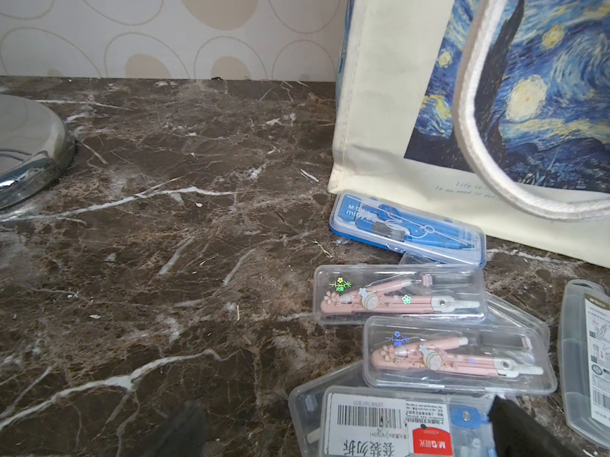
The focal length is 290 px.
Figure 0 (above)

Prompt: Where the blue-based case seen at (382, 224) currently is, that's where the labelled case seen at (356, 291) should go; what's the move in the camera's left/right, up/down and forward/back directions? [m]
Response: right: 0.027 metres / up: 0.056 metres / forward: 0.053 metres

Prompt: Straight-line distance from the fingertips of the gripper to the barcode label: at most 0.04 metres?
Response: no

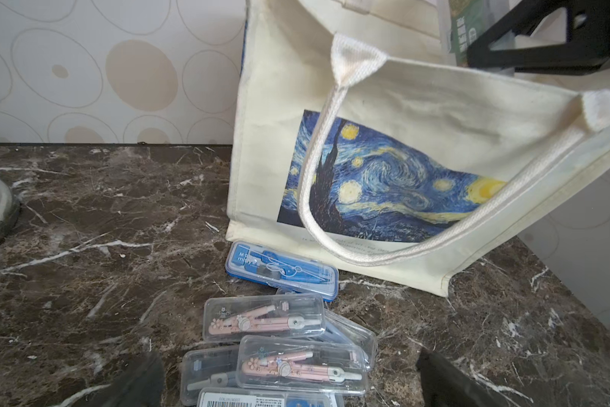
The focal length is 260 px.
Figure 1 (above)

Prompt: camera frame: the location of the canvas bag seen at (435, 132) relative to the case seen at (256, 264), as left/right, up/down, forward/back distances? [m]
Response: right: 0.173 metres / up: 0.127 metres / back: 0.125 metres

